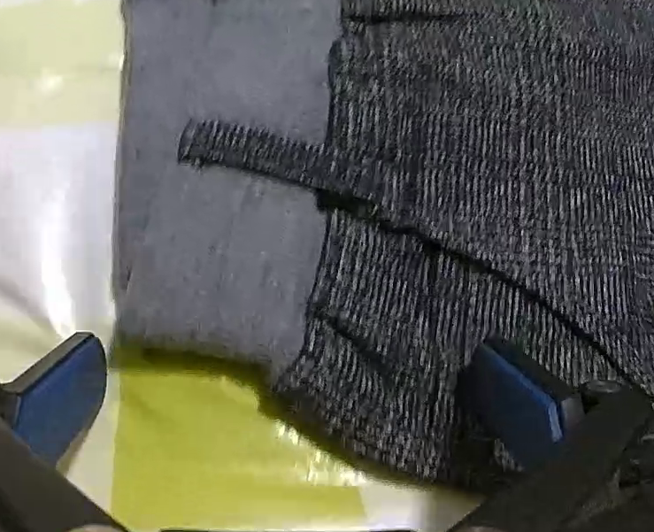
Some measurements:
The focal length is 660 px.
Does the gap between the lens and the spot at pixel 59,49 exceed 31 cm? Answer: No.
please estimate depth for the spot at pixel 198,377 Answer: About 14.9 cm.
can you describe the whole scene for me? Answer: a dark, textured garment with a smoother grey band along its left side is laid on a glossy green and white surface. a narrow strip of the dark fabric sticks out over the grey band. two black gripper fingers with blue pads reach in from the bottom corners.
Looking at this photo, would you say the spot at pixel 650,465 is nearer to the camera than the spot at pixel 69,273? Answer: Yes.
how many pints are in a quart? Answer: there are 2 pints in a quart.
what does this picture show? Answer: a dark ribbed piece of clothing with a plain grey band lies on a shiny surface, with two gripper fingers at the bottom of the view.
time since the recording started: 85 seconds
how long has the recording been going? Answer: 85 seconds
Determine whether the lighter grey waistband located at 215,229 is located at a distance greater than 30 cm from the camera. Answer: No.
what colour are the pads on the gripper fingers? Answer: dark blue
